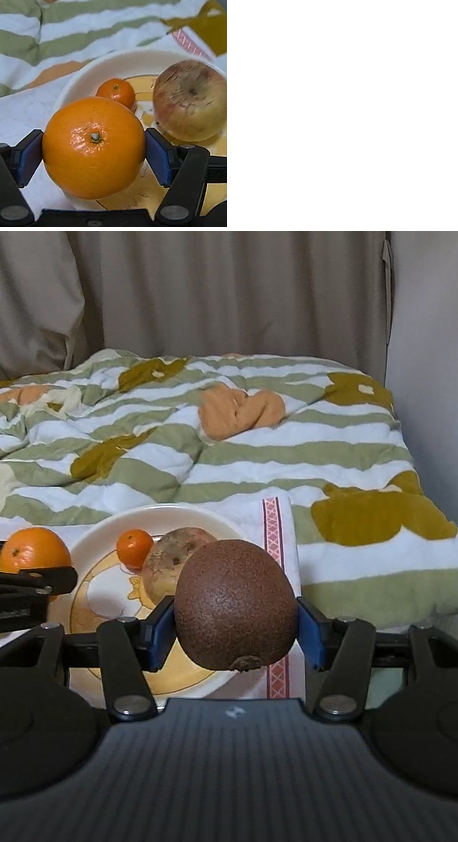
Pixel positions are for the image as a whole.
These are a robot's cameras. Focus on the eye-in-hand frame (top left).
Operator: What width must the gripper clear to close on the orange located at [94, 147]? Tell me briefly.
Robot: The span of the orange located at [94, 147] from edge to edge is 2.1 inches.
